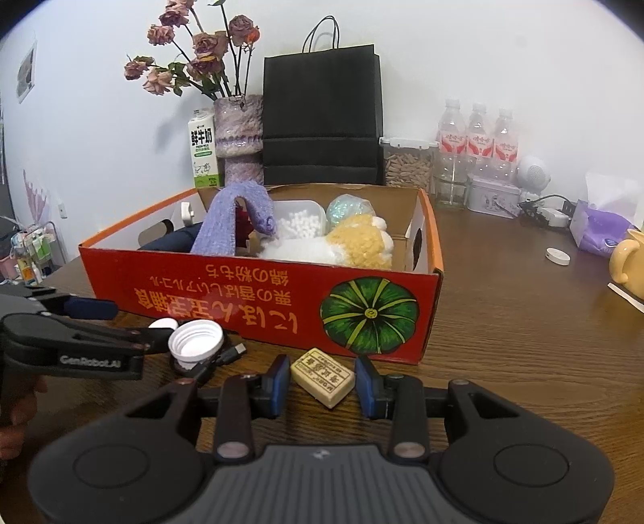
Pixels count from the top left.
depth to the larger upturned white lid at pixel [196, 339] ... 7.7 inches
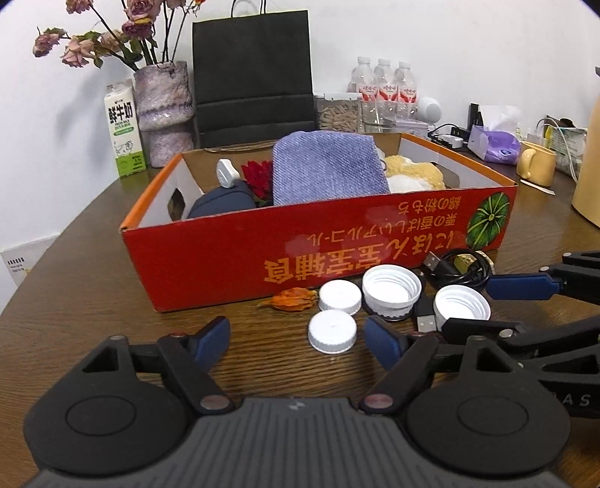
depth to the red cardboard box at pixel [319, 259] ... 7.3 inches
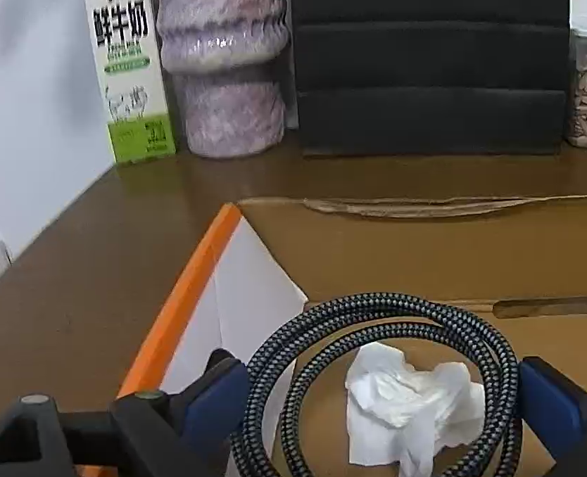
depth to the crumpled white tissue at pixel [408, 413] ... 7.6 inches
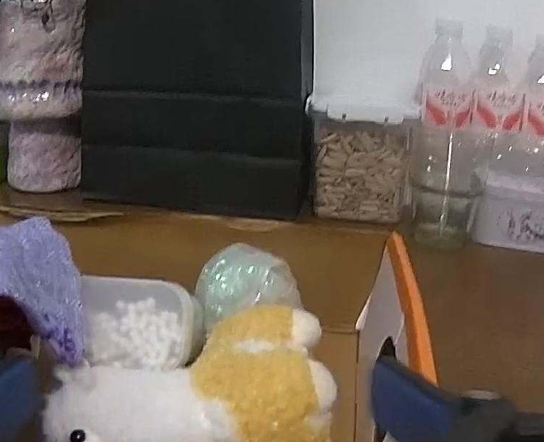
depth to the fleecy plush toy at pixel [202, 407] ... 7.4 inches
